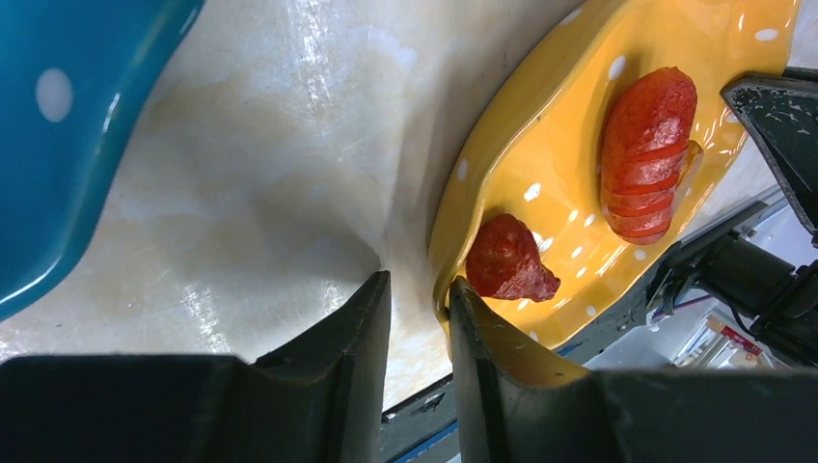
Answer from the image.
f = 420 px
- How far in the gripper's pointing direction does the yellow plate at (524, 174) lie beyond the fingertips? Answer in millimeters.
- 32 millimeters forward.
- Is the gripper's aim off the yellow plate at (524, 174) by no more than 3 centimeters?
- no
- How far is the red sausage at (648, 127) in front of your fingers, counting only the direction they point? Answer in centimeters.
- About 3.8 centimeters, forward only.
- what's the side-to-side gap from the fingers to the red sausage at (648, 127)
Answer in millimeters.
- About 80 millimeters to the right.
